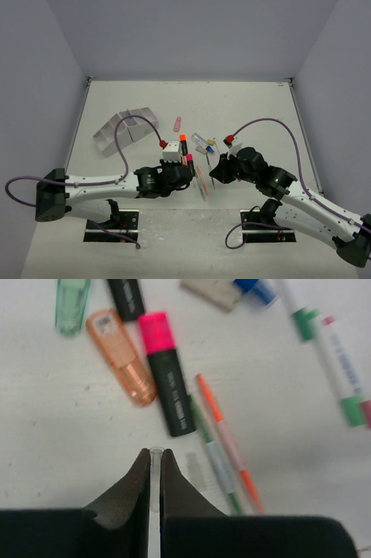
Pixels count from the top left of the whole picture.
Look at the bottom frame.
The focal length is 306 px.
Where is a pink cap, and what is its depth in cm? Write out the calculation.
Position in the image: (156, 332)
Edges: (151, 313), (161, 350)
Size in pixels = √((161 − 151)² + (350 − 313)²) = 38 px
Real size ≈ 3.5 cm
Distance from the camera = focal length × real size ÷ size in pixels = 306 × 3.5 ÷ 38 = 28.2 cm
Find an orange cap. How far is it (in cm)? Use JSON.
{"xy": [121, 357], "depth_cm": 27.4}
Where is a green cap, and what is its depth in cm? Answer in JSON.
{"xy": [73, 284], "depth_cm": 26.8}
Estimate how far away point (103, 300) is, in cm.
28.7
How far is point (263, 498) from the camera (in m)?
0.307
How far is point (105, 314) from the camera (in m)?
0.280
